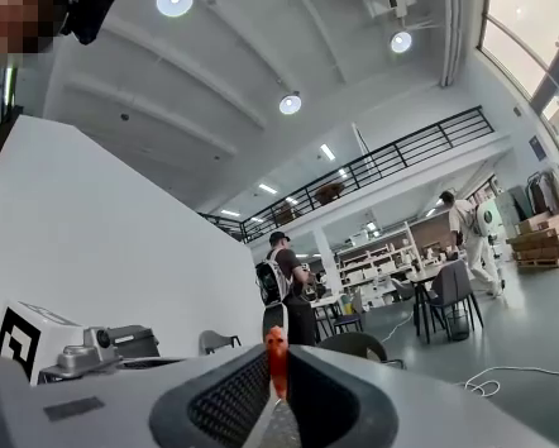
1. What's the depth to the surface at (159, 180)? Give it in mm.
Maybe 5526 mm.
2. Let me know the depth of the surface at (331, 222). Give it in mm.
4307 mm, roughly.
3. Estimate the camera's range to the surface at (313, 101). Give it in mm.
It's about 4988 mm away.
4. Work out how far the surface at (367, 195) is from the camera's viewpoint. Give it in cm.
The surface at (367, 195) sits about 394.3 cm away.
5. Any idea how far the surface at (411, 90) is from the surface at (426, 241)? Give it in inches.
Around 198.8 in.
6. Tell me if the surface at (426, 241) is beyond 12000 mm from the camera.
No
